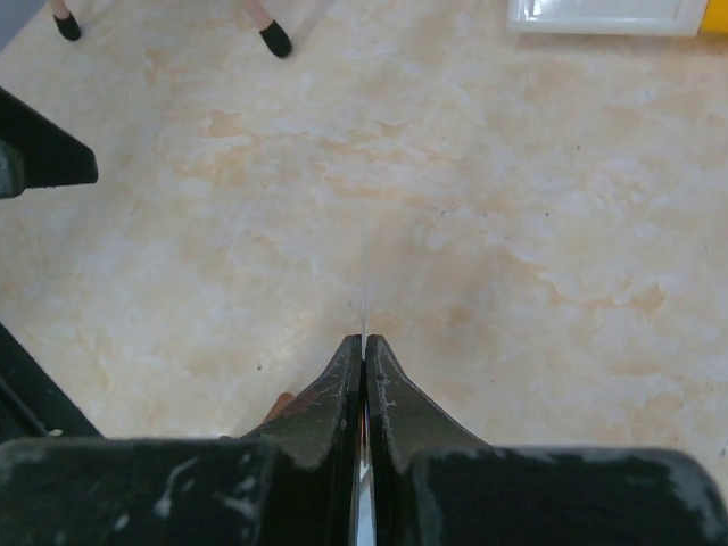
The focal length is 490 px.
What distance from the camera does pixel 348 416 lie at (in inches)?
3.42

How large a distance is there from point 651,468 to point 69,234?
1.578 ft

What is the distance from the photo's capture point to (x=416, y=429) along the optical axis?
0.259 ft

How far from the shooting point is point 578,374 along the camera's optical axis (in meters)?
0.280

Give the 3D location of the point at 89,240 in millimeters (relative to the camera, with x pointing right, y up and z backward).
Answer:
(-230, 27, -417)

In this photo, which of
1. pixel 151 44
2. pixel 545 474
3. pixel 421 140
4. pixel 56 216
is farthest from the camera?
pixel 151 44

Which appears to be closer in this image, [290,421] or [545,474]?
[545,474]

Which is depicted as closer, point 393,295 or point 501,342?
point 501,342

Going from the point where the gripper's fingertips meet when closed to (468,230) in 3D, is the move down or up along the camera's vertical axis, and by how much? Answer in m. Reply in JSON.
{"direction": "up", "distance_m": 0.050}

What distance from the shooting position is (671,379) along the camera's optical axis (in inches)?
10.49

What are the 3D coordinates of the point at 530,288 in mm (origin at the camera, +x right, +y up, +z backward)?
(105, -10, -305)

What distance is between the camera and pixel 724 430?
0.825ft

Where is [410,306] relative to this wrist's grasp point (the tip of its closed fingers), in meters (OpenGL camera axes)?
(0.030, -0.001, -0.173)

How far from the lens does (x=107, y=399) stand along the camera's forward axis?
0.360 meters

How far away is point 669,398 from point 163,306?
341 mm

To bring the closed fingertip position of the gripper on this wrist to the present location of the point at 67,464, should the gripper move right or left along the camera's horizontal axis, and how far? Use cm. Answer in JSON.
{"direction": "left", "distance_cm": 2.0}

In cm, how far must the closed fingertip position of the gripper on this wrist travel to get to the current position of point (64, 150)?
12.9

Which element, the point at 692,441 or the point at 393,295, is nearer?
the point at 692,441

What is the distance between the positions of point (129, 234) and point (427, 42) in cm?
28.9

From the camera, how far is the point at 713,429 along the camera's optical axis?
0.253 m

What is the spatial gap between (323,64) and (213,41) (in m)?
0.123

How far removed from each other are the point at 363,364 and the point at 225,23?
0.454m

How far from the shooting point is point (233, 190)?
15.54 inches

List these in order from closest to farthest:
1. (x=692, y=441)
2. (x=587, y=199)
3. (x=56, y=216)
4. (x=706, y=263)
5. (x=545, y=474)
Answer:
(x=545, y=474), (x=692, y=441), (x=706, y=263), (x=587, y=199), (x=56, y=216)

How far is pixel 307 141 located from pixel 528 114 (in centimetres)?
16.8

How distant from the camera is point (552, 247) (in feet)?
1.018

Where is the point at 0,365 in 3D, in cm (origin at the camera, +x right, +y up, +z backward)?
(-29.4, -7.5, -40.2)
